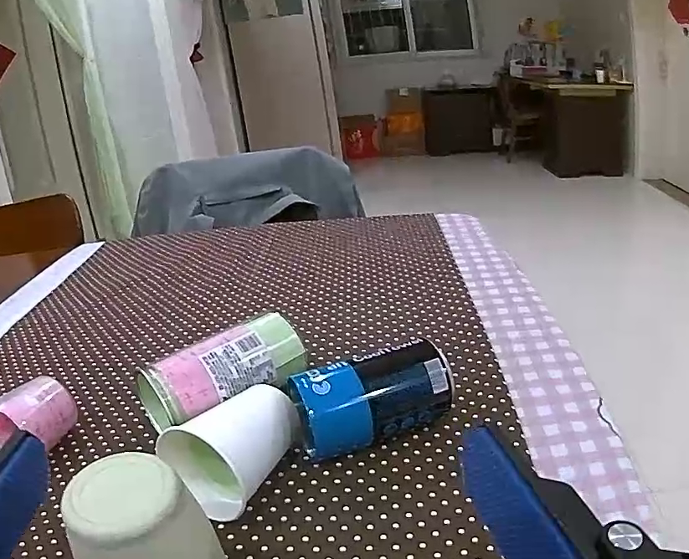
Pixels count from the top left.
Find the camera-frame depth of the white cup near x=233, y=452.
294 millimeters.
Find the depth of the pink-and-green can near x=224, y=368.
385 millimeters.
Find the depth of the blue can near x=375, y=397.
344 millimeters.
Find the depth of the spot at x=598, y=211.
2973 millimeters.
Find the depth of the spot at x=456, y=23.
4508 millimeters.
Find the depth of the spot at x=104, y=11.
2089 millimeters.
